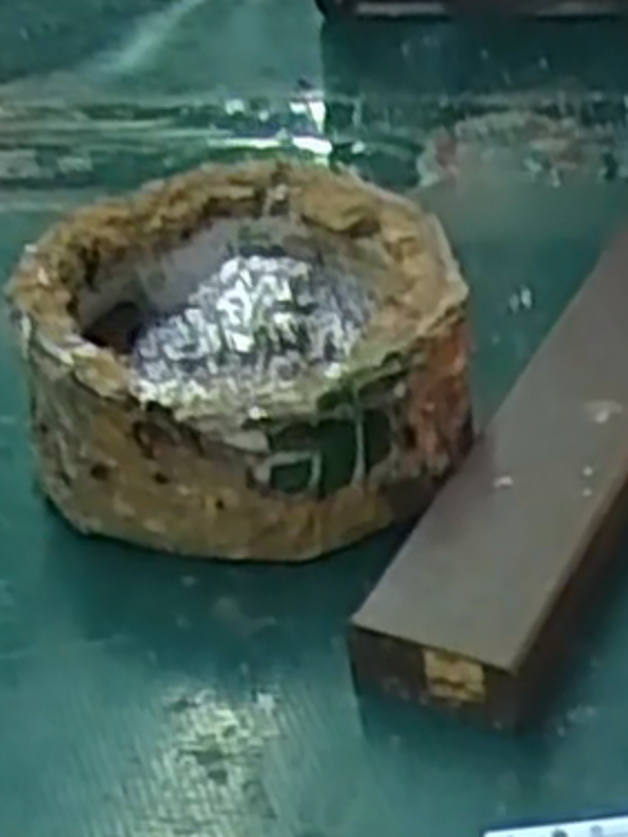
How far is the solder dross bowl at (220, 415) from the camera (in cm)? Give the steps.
Opposite edges: (20, 351), (470, 351)
Real span: about 8.7 cm
Apparent span = 470 - 20 = 450 px
Focal length: about 1560 px
Distance = focal length * real span / apparent span = 1560 * 8.7 / 450 = 30.2 cm
